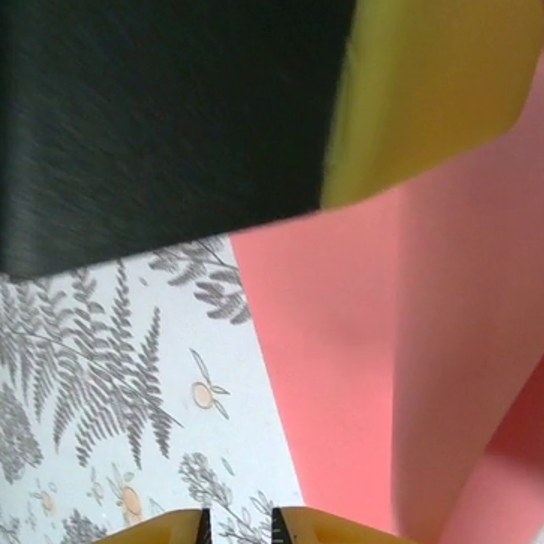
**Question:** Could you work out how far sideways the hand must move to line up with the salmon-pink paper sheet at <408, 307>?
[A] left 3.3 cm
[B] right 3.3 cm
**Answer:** B

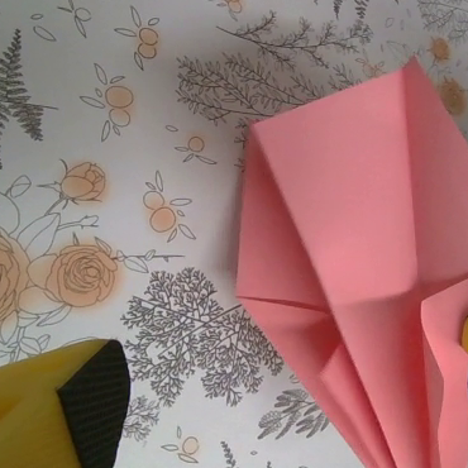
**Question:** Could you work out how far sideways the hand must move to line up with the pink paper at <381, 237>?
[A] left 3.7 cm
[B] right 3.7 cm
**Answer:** B

